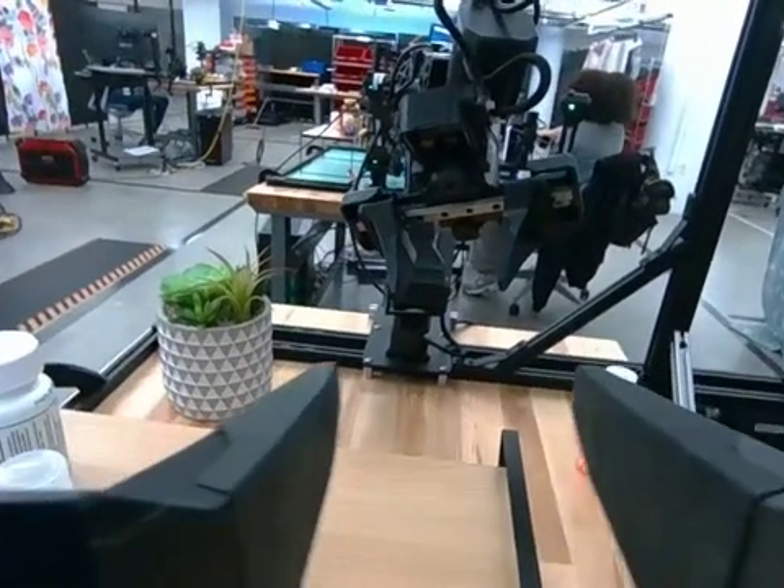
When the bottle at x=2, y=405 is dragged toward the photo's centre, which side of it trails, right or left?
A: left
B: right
A: left
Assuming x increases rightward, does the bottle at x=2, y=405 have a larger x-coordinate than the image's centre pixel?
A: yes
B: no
B: no
